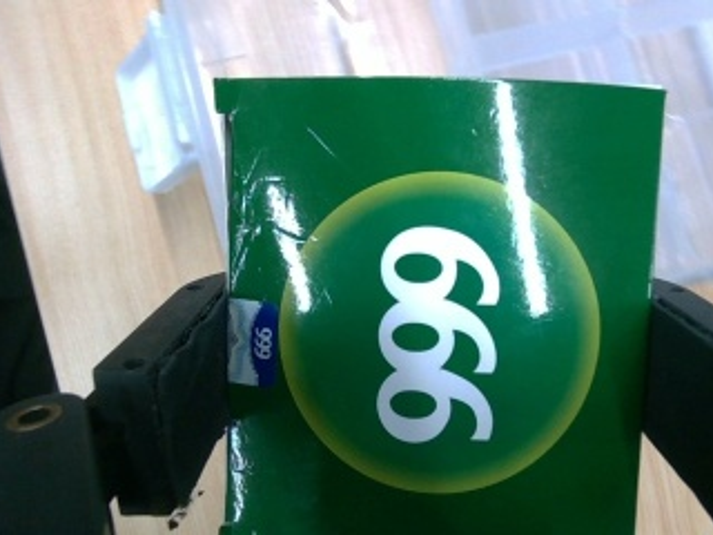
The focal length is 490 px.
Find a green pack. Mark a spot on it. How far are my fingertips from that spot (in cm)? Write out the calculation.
Where the fingertips would meet: pixel (420, 304), depth ≈ 11.2 cm
Green pack: pixel (444, 199), depth ≈ 8.0 cm
Ahead = object depth - fingertip depth = 8.0 - 11.2 = -3.2 cm
Right of the fingertips ≈ 0.1 cm
Down from the fingertips ≈ -2.0 cm
Total distance = √(ahead² + right² + down²) = √((-3.2)² + 0.1² + (-2.0)²) = 3.8 cm
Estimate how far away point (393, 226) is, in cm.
8.1
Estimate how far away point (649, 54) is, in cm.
33.0
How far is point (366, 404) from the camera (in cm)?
8.4
